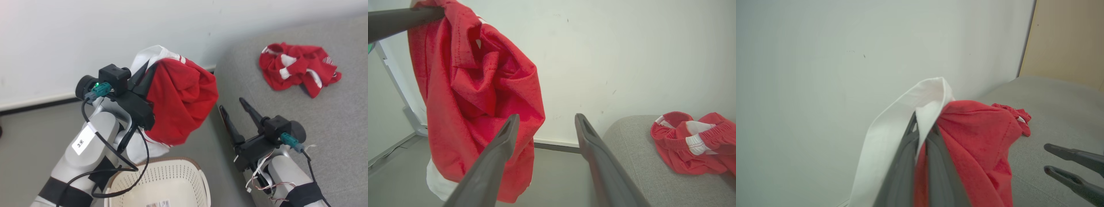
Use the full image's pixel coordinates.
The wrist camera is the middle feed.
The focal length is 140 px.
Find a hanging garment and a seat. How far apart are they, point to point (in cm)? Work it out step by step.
Hanging garment: pixel (477, 94), depth: about 12.7 cm
Seat: pixel (635, 164), depth: about 28.2 cm
Difference across the image: about 26.8 cm
Depth difference = 28.2 - 12.7 = 15.5 cm
Total distance = sqrt(difference across the image^2 + depth difference^2) = sqrt(26.8^2 + 15.5^2) = 31.0 cm
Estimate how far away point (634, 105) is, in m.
0.533
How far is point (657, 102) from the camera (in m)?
0.505
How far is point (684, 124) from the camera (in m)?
0.248
